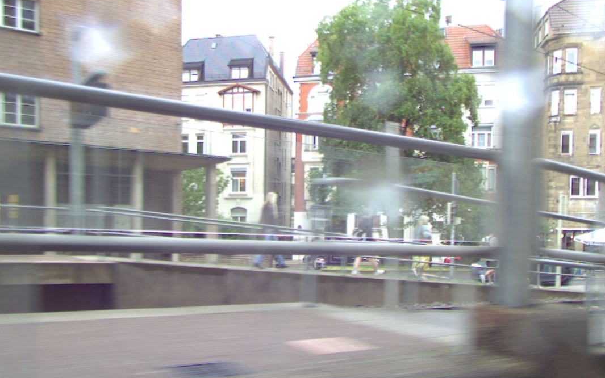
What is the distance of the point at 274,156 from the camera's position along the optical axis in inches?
2373

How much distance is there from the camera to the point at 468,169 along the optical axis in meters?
2.59

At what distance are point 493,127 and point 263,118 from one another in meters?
1.29

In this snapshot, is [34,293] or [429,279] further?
[429,279]

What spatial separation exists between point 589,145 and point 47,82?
55.9 metres

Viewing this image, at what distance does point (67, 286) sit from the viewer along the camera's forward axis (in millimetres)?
9443

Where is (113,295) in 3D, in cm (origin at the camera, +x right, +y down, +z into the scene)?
(-334, 182, 959)

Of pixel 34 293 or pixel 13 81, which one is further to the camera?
pixel 34 293

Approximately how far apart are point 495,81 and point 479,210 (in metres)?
0.60

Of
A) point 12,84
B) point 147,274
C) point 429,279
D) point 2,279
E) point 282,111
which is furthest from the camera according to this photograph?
point 429,279

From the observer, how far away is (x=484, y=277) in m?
2.72

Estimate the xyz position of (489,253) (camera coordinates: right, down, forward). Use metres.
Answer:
(0.89, 0.30, 2.71)

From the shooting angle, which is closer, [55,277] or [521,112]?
[521,112]

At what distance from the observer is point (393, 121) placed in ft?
14.9

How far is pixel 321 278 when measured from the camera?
1218 centimetres

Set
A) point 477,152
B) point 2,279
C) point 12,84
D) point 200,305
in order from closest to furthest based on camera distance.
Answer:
1. point 12,84
2. point 2,279
3. point 477,152
4. point 200,305

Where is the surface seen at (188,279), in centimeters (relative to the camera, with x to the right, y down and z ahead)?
(-217, 166, 1040)

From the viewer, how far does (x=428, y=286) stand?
14.0 m

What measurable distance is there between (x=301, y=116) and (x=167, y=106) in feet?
1.77

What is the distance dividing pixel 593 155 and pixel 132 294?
157 ft

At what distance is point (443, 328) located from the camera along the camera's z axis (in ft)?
10.0

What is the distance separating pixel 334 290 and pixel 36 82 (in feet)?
37.0

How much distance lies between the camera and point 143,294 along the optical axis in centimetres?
991
